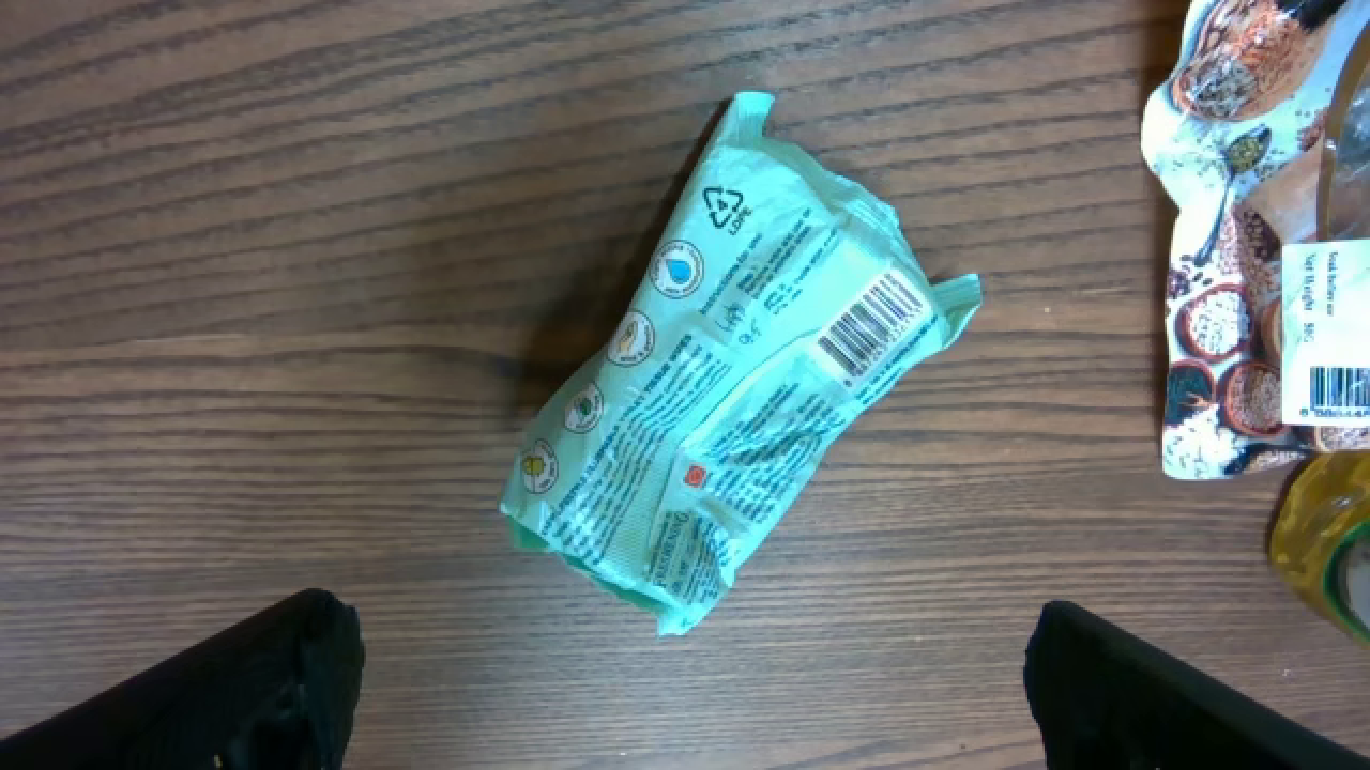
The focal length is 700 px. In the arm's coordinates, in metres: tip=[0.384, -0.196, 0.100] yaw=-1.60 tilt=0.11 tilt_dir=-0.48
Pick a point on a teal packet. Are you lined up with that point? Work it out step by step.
Teal packet: at (786, 311)
Where the gripper would land: (668, 421)
Gap right in the image: about 0.027 m
Gap up in the image: about 0.025 m
Image right, in the arm's axes = (cos(yaw), sin(yaw)) = (cos(-1.60), sin(-1.60)) = (-0.029, -1.000)
Image up, in the arm's axes = (-sin(yaw), cos(yaw)) = (1.000, -0.029)
Move = gap right * image right + gap up * image up = 0.027 * (-0.029, -1.000) + 0.025 * (1.000, -0.029) = (0.024, -0.028) m
New position = tip + move = (0.384, -0.196) + (0.024, -0.028) = (0.408, -0.224) m
Length of the move = sqrt(0.024^2 + (-0.028)^2) = 0.037 m
Lined up (within 0.02 m)? 0.037 >= 0.02, so no
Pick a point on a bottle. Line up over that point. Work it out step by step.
Bottle: at (1319, 537)
Where the gripper would land: (668, 421)
Gap right in the image: about 0.194 m
Gap up in the image: about -0.047 m
Image right, in the arm's axes = (cos(yaw), sin(yaw)) = (cos(-1.60), sin(-1.60)) = (-0.029, -1.000)
Image up, in the arm's axes = (-sin(yaw), cos(yaw)) = (1.000, -0.029)
Move = gap right * image right + gap up * image up = 0.194 * (-0.029, -1.000) + (-0.047) * (1.000, -0.029) = (-0.053, -0.193) m
New position = tip + move = (0.384, -0.196) + (-0.053, -0.193) = (0.331, -0.389) m
Length of the move = sqrt((-0.053)^2 + (-0.193)^2) = 0.200 m
Lined up before the move (within 0.02 m)? 0.200 >= 0.02, so no
